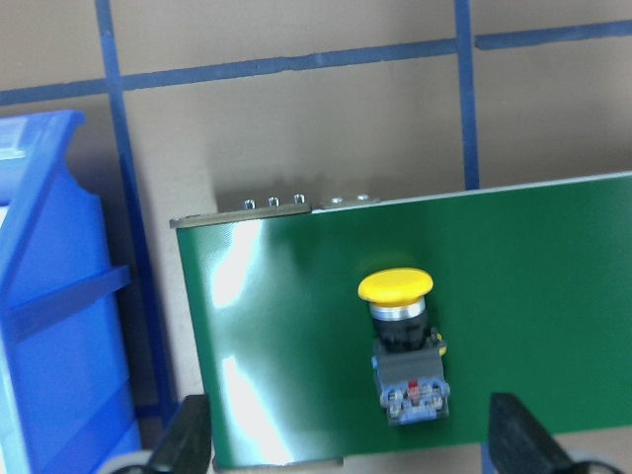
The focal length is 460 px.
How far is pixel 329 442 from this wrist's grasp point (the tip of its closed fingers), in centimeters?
13.2

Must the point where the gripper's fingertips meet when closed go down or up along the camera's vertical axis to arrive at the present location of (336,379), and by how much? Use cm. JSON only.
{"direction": "down", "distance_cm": 2.6}

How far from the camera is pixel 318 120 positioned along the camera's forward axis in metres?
0.32

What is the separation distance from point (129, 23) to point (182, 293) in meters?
0.19

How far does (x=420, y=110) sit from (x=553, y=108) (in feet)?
0.30

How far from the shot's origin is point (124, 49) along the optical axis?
0.31 m

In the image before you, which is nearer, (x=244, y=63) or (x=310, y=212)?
(x=310, y=212)

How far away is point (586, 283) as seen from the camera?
0.26 m

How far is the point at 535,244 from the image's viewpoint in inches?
10.21

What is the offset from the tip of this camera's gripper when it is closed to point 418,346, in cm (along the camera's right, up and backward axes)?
(4.3, -0.2, -9.4)

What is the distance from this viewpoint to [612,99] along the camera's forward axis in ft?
1.03

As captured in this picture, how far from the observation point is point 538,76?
1.022ft

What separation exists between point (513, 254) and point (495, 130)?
101 mm

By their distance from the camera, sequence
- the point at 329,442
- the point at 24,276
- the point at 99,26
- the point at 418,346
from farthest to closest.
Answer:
the point at 99,26 > the point at 329,442 > the point at 418,346 > the point at 24,276

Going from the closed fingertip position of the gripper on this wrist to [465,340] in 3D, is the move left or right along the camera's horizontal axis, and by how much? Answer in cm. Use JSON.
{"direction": "right", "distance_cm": 7.3}

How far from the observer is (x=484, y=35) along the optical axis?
1.011ft

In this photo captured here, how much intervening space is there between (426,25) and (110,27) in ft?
0.70

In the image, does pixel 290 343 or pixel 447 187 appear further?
pixel 447 187

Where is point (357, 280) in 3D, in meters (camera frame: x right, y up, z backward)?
(0.023, -0.024, -0.263)

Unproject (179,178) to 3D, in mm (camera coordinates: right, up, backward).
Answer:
(-98, 43, -324)

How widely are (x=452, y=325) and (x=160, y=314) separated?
207 millimetres

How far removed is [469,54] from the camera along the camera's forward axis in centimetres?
31.0

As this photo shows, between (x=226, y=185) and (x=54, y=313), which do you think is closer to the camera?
(x=54, y=313)

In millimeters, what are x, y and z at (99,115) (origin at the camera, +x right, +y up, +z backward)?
(-153, 86, -318)

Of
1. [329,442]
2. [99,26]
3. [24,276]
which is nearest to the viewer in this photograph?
[24,276]

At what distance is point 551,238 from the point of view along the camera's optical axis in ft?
0.85
